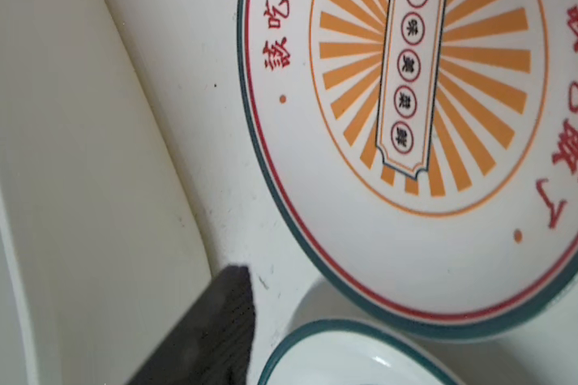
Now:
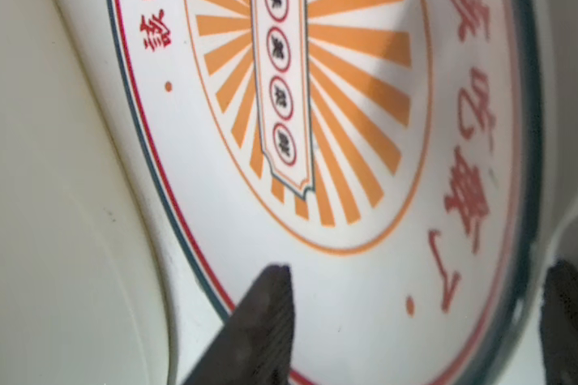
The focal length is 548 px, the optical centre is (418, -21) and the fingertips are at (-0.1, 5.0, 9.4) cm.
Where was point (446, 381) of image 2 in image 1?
[550, 275]
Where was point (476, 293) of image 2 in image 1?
out of view
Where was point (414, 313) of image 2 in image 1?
[521, 239]
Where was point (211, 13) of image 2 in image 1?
[338, 40]
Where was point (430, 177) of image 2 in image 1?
[540, 143]
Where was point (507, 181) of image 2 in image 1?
out of view
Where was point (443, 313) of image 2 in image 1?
[549, 230]
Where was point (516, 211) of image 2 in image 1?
out of view
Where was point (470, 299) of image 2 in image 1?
[575, 214]
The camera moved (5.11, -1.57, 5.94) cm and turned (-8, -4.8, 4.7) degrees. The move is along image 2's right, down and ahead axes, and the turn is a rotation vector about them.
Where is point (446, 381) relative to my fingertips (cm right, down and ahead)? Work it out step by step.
Same point in image 1: (550, 275)
Lens distortion: small
Corrected for the turn = (550, 275) rotated by (8, 4.8, -4.7) degrees = (610, 176)
Disparity in y = 176 - 381 = -205 px
Pixels from centre = 176 - (-21) = 197 px
Depth = (focal length * move down - pixels from centre * move ahead) / disparity = (548 * (-1.57) - 197 * 5.94) / (-205) = (-860.36 - 1170.18) / (-205) = -2030.54 / (-205) = 9.9 cm
Right of the camera: about 0.5 cm
Down from the camera: about 6.8 cm
Offset = (right, down, depth) - fingertips = (0.5, 6.8, 9.9) - (-0.1, 5.0, 9.4) = (0.6, 1.8, 0.5) cm
Is that point where the fingertips would close? maybe
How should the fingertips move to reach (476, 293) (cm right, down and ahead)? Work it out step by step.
Same point in image 1: out of view, so can't triangulate
Depth: about 9.5 cm
Right of the camera: about 1.0 cm
Down from the camera: about 5.1 cm
Offset = (right, down, depth) - fingertips = (1.0, 5.1, 9.5) - (-0.1, 5.0, 9.4) = (1.1, 0.1, 0.1) cm
Is that point where the fingertips would close? yes
